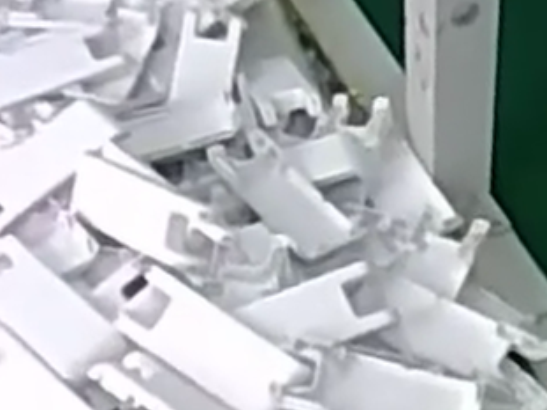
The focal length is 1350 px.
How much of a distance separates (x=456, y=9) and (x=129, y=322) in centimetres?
24.1

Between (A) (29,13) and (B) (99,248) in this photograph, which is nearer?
(B) (99,248)

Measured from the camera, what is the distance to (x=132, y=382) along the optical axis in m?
0.668

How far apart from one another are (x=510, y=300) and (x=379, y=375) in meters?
0.128

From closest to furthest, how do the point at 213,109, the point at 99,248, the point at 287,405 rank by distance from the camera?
the point at 287,405
the point at 99,248
the point at 213,109

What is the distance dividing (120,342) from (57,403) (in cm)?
4.4

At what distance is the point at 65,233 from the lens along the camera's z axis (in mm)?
756

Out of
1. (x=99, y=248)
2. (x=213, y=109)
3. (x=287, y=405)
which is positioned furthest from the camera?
(x=213, y=109)

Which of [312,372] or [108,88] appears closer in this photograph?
[312,372]

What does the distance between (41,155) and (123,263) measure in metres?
0.114

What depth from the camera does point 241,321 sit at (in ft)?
2.260

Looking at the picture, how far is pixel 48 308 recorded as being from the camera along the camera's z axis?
27.94 inches

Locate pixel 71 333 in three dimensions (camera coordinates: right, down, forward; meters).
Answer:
(-0.104, 0.066, 0.699)

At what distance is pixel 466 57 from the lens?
29.75 inches

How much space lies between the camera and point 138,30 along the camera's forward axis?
2.893 feet

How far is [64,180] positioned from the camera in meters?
0.774

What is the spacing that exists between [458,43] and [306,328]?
0.605 feet

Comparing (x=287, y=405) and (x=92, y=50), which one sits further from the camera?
(x=92, y=50)

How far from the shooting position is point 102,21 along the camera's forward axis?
889 mm

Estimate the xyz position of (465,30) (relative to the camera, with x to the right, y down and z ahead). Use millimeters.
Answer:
(105, -95, 742)

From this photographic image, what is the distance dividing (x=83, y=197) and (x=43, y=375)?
117mm

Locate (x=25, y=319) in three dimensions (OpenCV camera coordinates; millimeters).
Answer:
(-129, 60, 709)

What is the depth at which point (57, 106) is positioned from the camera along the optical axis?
0.817m
